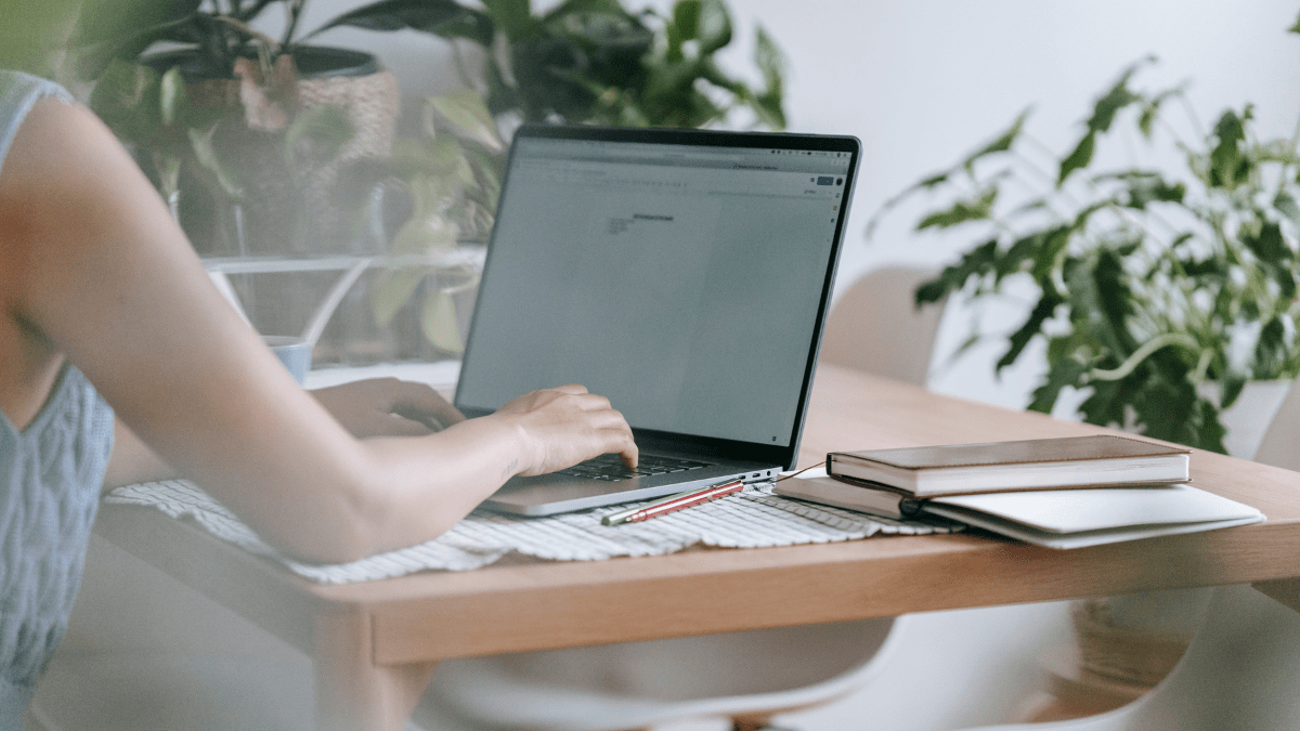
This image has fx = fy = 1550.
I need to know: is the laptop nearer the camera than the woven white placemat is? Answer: No
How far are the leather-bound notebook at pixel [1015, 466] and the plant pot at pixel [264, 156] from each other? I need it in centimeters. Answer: 94.4
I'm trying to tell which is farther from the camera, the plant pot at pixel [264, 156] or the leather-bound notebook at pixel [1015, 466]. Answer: plant pot
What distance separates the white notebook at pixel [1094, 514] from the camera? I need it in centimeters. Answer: 77.8
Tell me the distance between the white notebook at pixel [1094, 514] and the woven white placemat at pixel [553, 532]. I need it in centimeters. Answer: 27.2
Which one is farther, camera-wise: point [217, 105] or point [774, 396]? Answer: point [217, 105]
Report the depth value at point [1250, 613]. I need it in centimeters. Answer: 97.3
